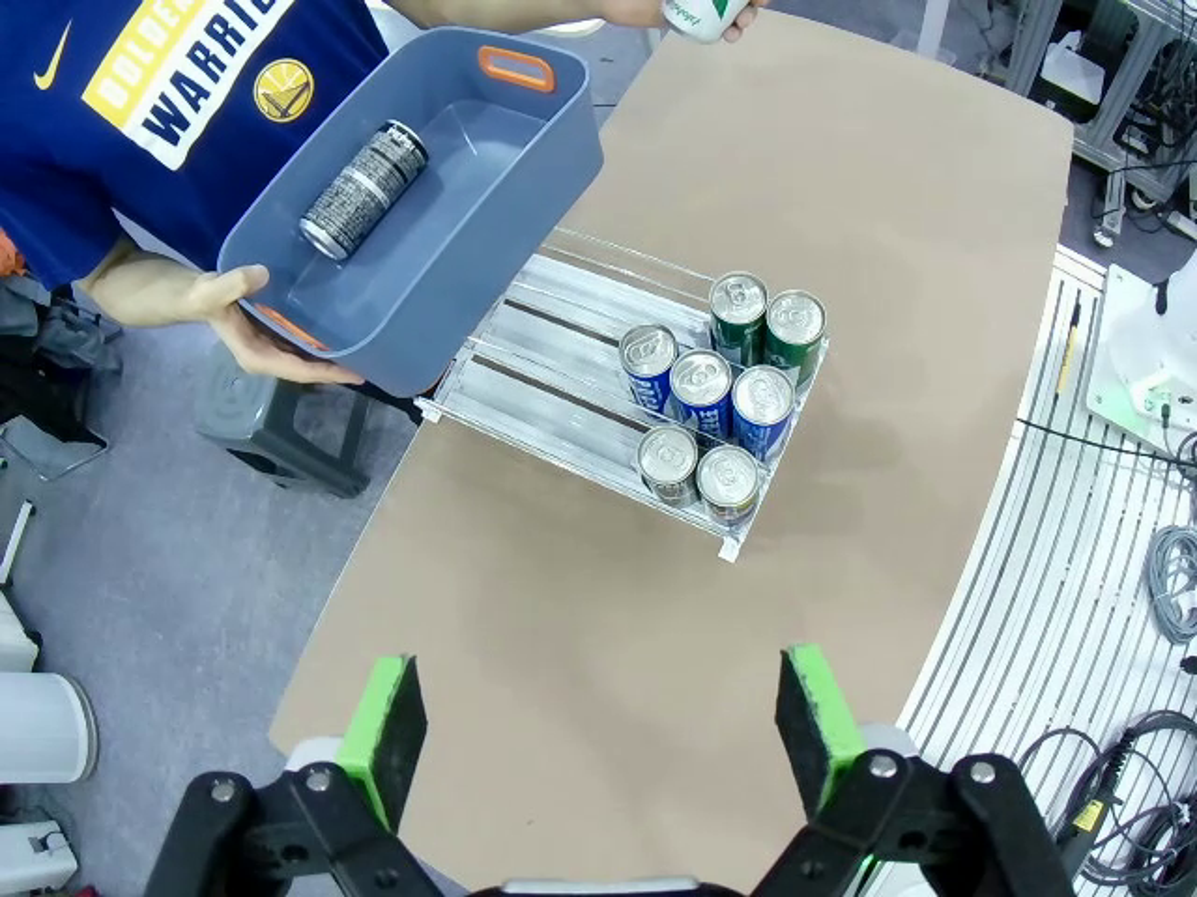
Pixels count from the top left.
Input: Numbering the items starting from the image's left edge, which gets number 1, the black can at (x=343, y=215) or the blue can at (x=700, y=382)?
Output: the black can
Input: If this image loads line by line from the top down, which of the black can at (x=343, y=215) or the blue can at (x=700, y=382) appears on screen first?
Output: the black can
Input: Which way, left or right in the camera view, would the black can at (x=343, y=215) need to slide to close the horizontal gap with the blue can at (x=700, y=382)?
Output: right
